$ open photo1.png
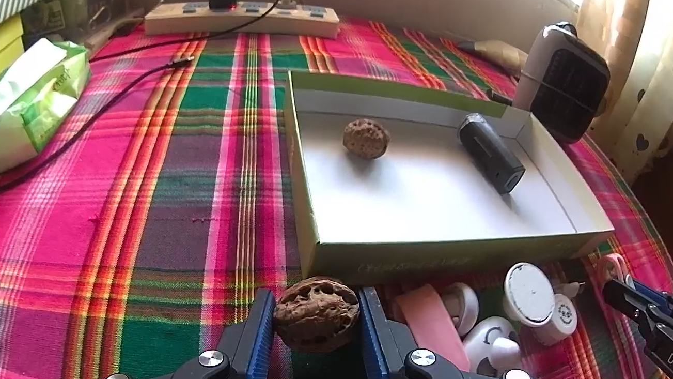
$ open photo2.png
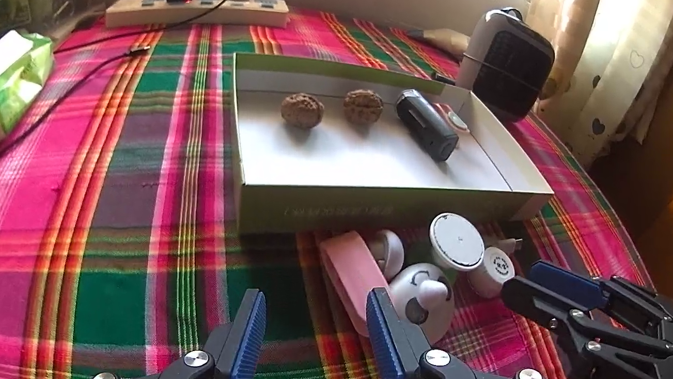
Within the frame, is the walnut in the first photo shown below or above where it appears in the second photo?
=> below
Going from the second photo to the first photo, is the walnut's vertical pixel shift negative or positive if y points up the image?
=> negative
